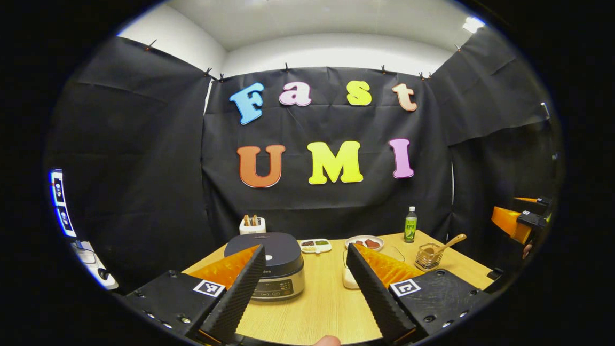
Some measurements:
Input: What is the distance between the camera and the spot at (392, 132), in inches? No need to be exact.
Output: ~41 inches
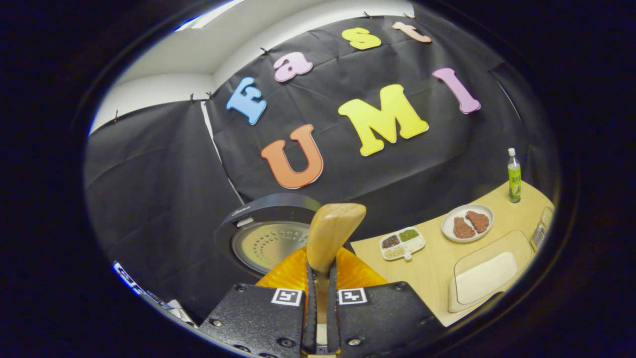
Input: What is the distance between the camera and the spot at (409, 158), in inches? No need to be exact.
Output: ~24 inches
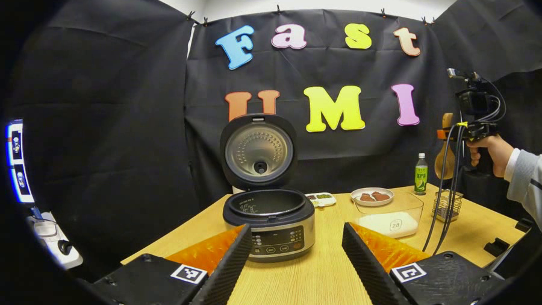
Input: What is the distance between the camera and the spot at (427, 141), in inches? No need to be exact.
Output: ~35 inches
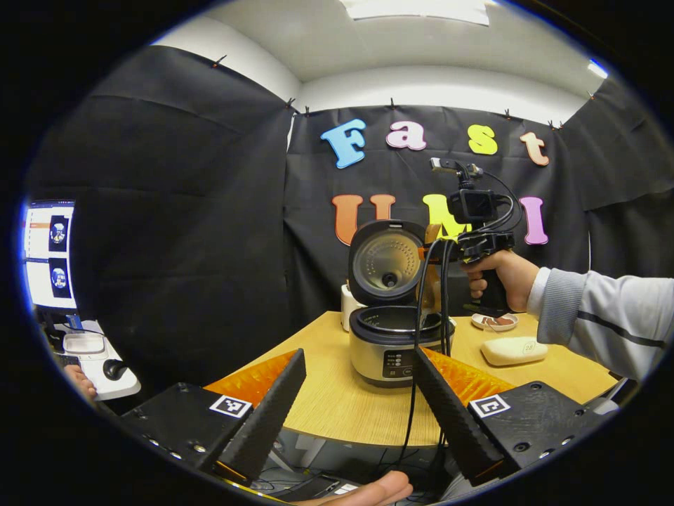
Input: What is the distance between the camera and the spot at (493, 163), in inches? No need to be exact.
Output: ~36 inches
